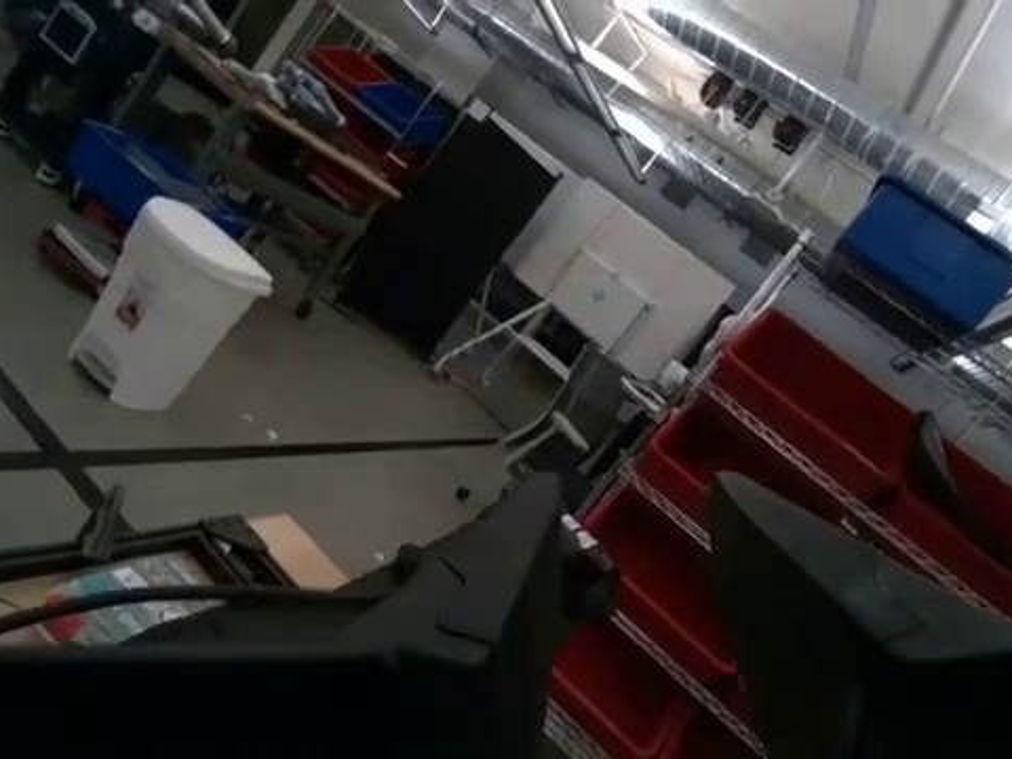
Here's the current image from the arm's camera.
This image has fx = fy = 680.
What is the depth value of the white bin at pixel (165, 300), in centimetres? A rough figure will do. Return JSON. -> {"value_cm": 219}
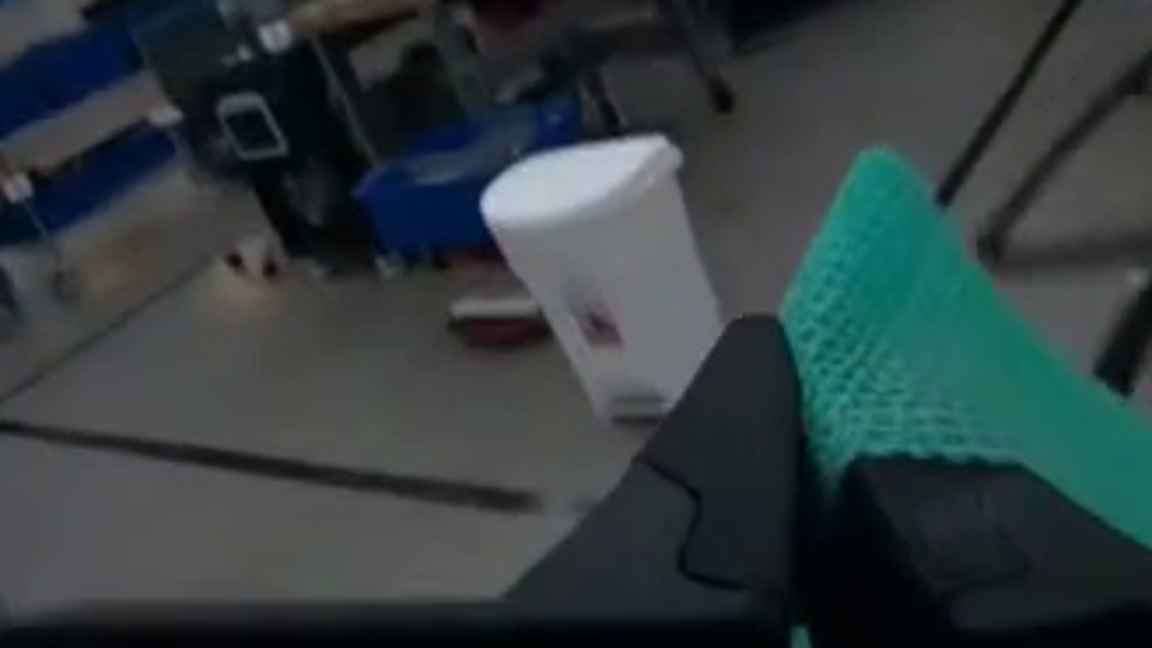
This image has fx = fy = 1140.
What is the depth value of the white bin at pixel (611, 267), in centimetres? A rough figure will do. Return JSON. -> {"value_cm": 243}
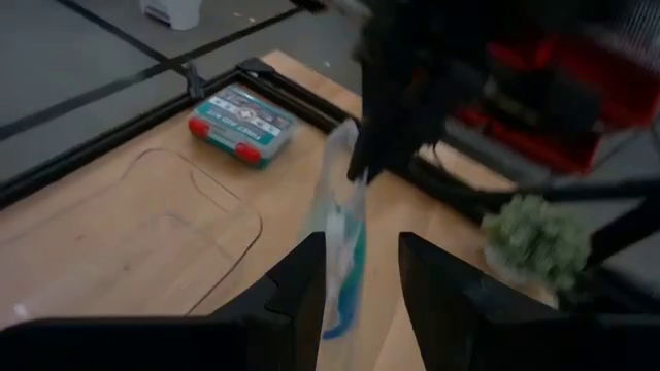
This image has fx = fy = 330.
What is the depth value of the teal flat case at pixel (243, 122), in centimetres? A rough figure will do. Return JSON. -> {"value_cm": 54}
